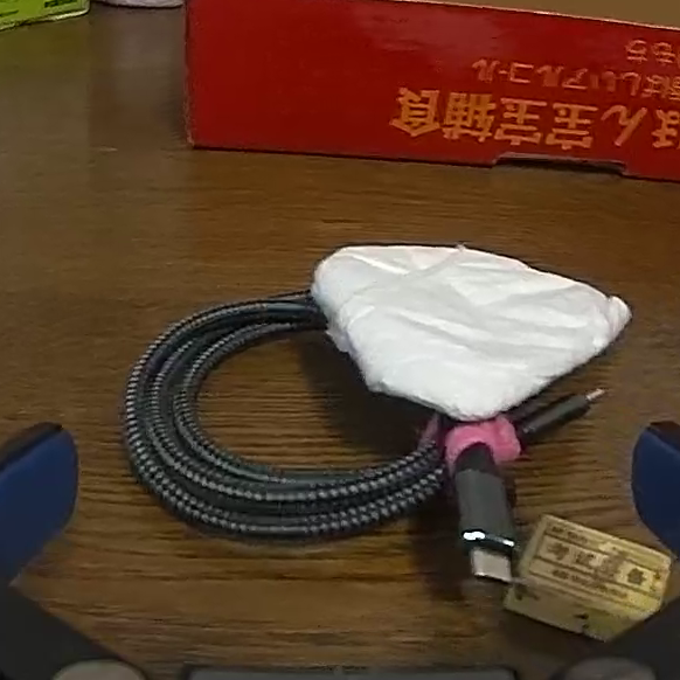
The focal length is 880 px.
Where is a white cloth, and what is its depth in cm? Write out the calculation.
Position in the image: (449, 331)
Edges: (313, 280), (571, 369)
Size in pixels = √((571 − 313)² + (369 − 280)²) = 273 px
Actual size ≈ 7.1 cm
Depth = focal length × actual size ÷ size in pixels = 880 × 7.1 ÷ 273 = 22.9 cm
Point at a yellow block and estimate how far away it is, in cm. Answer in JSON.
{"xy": [591, 583], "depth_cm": 16.5}
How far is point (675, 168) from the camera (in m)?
0.375
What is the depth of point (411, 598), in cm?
17.6
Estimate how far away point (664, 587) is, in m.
0.180
